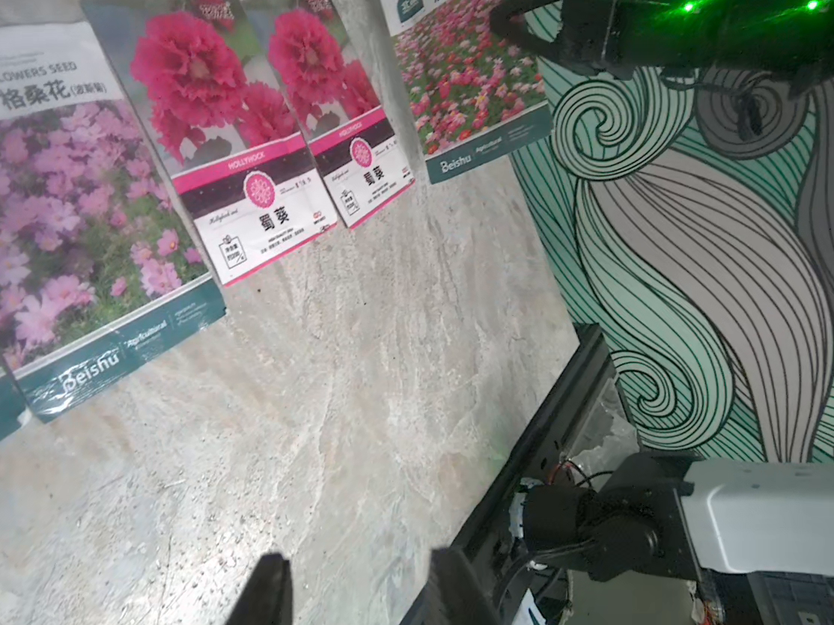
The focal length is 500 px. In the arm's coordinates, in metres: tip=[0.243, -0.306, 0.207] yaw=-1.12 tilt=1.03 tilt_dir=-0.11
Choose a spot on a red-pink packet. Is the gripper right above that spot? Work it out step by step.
Red-pink packet: at (466, 65)
Where the gripper would land: (75, 510)
Gap right in the image ≈ 0.229 m
Gap up in the image ≈ 0.322 m
Image right, in the arm's axes = (cos(yaw), sin(yaw)) = (cos(-1.12), sin(-1.12)) = (0.436, -0.900)
Image up, in the arm's axes = (-sin(yaw), cos(yaw)) = (0.900, 0.436)
Move = gap right · image right + gap up · image up = 0.229 · (0.436, -0.900) + 0.322 · (0.900, 0.436) = (0.390, -0.066) m
Target = tip + move = (0.243, -0.306) + (0.390, -0.066) = (0.633, -0.372) m
Length of the move = √(0.390² + (-0.066)²) = 0.396 m
Lined up (within 0.02 m)? 0.396 ≥ 0.02, so no
